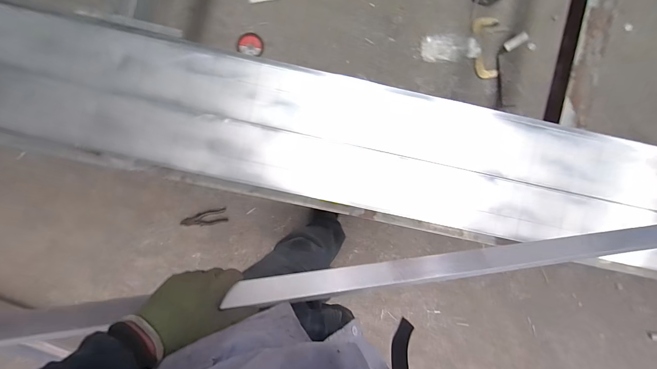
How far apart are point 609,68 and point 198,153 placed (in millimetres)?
1902

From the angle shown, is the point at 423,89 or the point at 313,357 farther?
the point at 423,89

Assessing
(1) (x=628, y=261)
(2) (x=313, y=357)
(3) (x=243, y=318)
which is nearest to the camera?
(2) (x=313, y=357)

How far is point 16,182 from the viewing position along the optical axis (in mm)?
1309

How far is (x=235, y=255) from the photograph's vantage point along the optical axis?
1.278m

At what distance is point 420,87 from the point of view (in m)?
1.274

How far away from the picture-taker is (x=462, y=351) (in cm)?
130.0

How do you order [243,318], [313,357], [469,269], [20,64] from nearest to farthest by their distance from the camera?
1. [313,357]
2. [243,318]
3. [469,269]
4. [20,64]

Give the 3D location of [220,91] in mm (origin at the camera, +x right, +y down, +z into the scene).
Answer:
(-270, -232, 775)

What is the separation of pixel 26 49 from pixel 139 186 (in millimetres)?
590

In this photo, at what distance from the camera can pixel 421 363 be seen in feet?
4.207

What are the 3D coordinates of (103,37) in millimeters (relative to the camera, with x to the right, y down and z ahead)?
(-552, -359, 767)

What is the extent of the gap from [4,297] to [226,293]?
147.5 cm

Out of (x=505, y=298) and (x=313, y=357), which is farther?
(x=505, y=298)

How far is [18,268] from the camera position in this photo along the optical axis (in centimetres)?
132.9

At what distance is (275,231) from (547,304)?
123.9 centimetres

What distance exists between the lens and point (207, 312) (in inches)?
16.75

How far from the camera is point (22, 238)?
1.362m

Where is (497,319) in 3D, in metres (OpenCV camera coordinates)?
(0.725, 0.581, 1.287)

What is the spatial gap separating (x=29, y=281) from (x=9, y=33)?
1.067m

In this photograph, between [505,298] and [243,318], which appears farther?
[505,298]

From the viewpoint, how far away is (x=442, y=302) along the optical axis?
129.4 cm

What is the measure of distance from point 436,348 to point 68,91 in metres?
1.534
